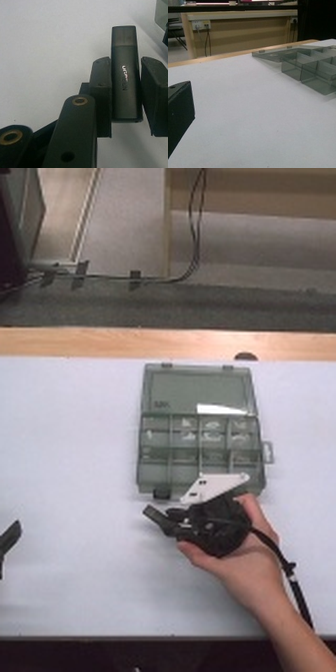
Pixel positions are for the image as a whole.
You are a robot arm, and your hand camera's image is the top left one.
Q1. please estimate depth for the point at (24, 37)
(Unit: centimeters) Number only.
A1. 17.9

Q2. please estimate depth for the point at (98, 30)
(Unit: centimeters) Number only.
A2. 16.3

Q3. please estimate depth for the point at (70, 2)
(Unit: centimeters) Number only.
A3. 18.6

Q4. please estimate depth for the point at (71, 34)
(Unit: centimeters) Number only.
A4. 16.8

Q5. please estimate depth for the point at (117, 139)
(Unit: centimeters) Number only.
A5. 12.2

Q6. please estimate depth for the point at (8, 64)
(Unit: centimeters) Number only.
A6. 17.0

